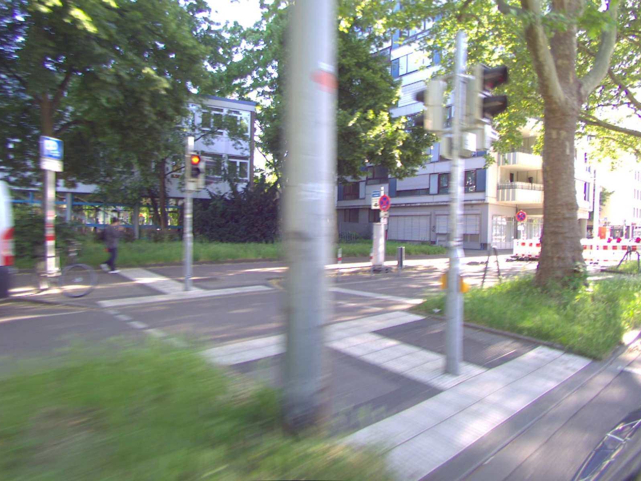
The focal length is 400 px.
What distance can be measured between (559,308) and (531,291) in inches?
43.9

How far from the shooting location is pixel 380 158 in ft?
67.9

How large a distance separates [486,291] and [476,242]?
27.0 meters

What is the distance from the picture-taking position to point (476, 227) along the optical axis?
32.6m

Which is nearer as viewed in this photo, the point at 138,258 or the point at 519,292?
the point at 519,292

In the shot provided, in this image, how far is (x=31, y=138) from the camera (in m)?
14.3

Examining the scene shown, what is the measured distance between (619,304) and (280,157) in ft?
55.2

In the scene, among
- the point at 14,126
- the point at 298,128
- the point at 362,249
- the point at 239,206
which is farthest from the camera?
the point at 239,206

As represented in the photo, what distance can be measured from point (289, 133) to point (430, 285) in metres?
8.76

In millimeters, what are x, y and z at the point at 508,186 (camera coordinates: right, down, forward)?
(14829, -4121, 32148)

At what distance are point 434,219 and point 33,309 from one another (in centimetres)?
3247

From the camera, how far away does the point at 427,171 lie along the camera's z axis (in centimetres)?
3591

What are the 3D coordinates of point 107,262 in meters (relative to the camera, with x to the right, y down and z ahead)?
(-6.39, 0.64, 11.61)

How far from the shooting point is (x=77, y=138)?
15318 mm

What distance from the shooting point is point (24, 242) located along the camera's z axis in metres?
11.6

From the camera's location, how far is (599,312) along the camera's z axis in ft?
20.5

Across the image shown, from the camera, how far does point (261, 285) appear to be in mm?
10125

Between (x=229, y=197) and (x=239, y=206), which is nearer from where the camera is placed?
(x=239, y=206)

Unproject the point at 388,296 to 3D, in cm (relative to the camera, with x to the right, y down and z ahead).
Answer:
(148, 118, 879)

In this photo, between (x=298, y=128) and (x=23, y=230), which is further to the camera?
(x=23, y=230)

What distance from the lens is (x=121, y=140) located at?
15.3m

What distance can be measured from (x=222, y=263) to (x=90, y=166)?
7748mm

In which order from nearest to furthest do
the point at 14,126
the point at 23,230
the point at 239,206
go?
the point at 23,230 → the point at 14,126 → the point at 239,206
